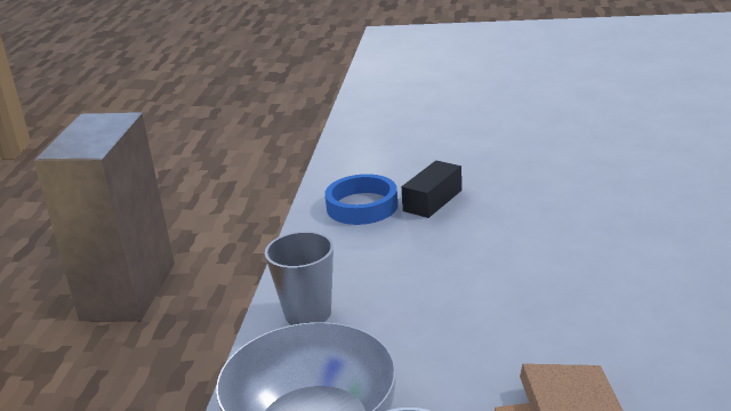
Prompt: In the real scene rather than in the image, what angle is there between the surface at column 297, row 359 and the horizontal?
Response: 57 degrees.

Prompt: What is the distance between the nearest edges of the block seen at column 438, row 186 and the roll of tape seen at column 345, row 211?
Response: 0.9cm.

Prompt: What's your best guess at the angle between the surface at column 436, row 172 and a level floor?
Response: 0 degrees.

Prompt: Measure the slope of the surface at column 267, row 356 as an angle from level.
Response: 71 degrees.

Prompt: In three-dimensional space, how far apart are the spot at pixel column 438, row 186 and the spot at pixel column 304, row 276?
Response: 28.9cm.

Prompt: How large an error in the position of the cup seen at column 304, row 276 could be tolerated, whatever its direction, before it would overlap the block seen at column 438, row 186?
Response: 20.5cm.

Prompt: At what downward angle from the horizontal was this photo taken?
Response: 28 degrees.

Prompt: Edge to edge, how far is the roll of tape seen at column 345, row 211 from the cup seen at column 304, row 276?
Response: 16.3cm.

